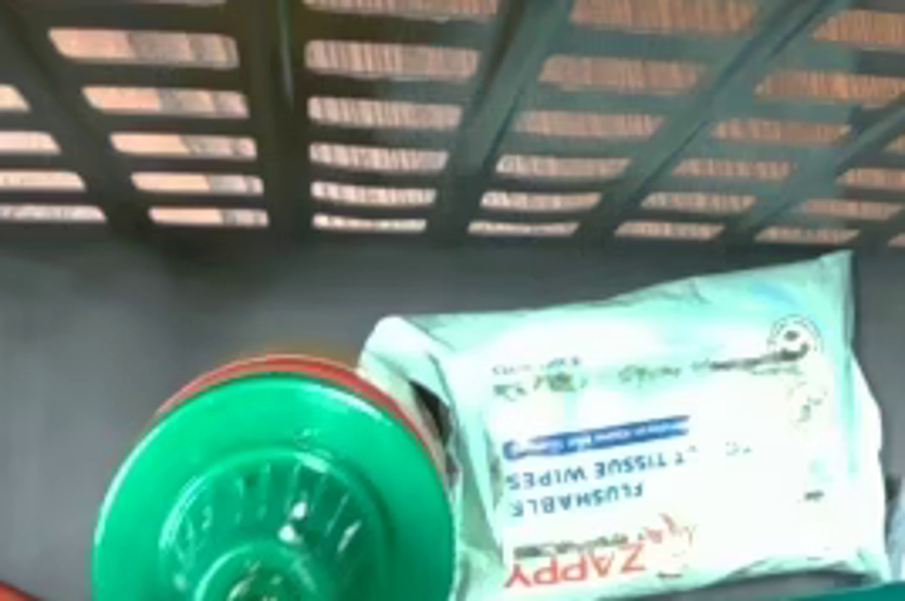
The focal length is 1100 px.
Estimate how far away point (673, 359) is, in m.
0.260
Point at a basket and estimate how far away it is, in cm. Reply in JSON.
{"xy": [474, 1], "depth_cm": 14.7}
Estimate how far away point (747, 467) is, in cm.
25.8
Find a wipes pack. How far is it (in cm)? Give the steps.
Position in the image: (656, 457)
Endpoints: (608, 297), (651, 594)
Apparent size = sqrt((651 - 608)^2 + (594 - 297)^2) = 300 px
True size: about 6.9 cm
Depth = focal length * true size / apparent size = 1100 * 6.9 / 300 = 25.3 cm
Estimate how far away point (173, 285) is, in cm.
26.4
